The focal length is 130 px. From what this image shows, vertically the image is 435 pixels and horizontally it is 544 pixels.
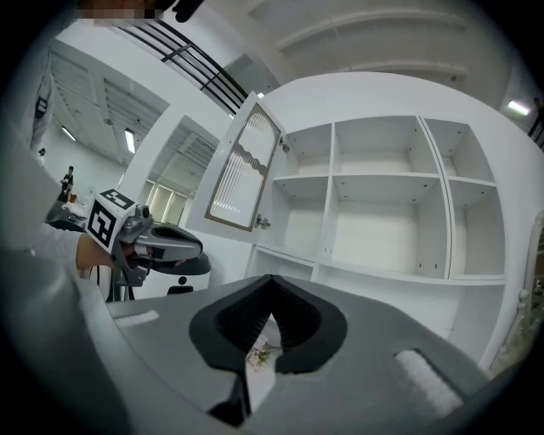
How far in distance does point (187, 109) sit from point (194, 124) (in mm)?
205

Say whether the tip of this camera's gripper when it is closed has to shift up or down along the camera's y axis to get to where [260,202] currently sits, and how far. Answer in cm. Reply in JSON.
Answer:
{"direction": "up", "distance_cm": 10.4}

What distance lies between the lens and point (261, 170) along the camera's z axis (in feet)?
1.774

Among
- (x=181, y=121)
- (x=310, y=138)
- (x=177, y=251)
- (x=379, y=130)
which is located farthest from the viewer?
(x=181, y=121)

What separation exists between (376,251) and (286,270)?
1.555 ft

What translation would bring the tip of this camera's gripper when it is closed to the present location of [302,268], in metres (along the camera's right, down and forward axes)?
(0.164, 0.238, 0.538)

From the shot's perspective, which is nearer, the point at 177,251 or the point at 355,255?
the point at 177,251

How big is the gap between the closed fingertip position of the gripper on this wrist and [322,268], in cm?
40.6

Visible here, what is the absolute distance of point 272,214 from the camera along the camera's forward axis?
2.056 feet

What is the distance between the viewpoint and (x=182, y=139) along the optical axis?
65.36 inches

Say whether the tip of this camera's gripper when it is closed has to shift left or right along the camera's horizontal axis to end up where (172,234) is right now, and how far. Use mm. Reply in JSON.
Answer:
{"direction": "left", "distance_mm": 175}

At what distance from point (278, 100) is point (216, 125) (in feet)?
2.936

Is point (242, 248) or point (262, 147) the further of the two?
point (242, 248)

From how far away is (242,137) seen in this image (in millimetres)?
447

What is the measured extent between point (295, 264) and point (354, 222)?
378mm

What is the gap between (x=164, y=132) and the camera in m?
0.954

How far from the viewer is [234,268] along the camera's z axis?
0.898m

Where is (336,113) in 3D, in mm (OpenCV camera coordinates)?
(497, -793, 792)

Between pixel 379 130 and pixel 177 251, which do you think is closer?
pixel 177 251

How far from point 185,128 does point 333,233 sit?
2179 millimetres

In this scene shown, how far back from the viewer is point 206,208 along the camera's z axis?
1.223ft

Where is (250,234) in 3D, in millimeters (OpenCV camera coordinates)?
(-93, 85, 524)

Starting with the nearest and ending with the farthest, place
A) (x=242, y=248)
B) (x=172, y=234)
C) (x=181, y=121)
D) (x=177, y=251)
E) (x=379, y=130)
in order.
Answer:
(x=177, y=251) → (x=172, y=234) → (x=379, y=130) → (x=242, y=248) → (x=181, y=121)

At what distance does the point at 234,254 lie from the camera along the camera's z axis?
0.940m

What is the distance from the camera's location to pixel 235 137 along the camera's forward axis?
1.384ft

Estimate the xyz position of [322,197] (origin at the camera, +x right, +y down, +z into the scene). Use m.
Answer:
(0.261, -0.088, 0.643)

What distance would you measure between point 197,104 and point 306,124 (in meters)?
1.352
